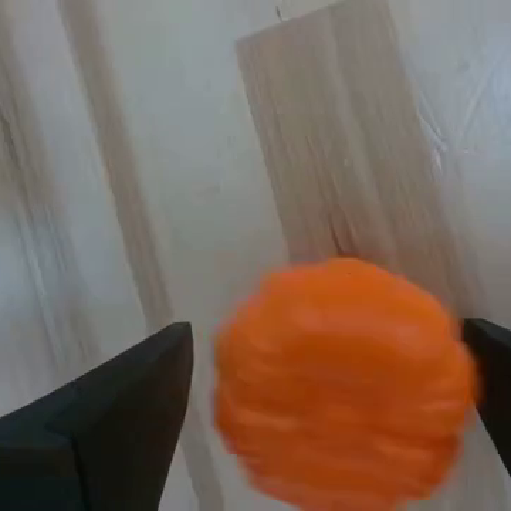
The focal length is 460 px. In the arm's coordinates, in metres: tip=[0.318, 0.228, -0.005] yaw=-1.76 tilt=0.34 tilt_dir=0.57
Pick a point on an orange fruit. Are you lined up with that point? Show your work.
Orange fruit: pixel (342, 381)
Spot straight below the gripper: (329, 337)
Gap right in the picture ~ 0.006 m
Gap up in the picture ~ 0.000 m
Picture right, in the arm's axes = (cos(yaw), sin(yaw)) = (cos(-1.76), sin(-1.76)) = (-0.188, -0.982)
Picture up, in the arm's axes = (-sin(yaw), cos(yaw)) = (0.982, -0.188)
Move = gap right * picture right + gap up * picture up = 0.006 * (-0.188, -0.982) + 0.000 * (0.982, -0.188) = (-0.001, -0.006) m
Goal = tip + move = (0.318, 0.228) + (-0.001, -0.006) = (0.317, 0.222) m
Distance to move = sqrt((-0.001)**2 + (-0.006)**2) = 0.006 m
Lined up (within 0.02 m)? 0.006 < 0.02, so yes
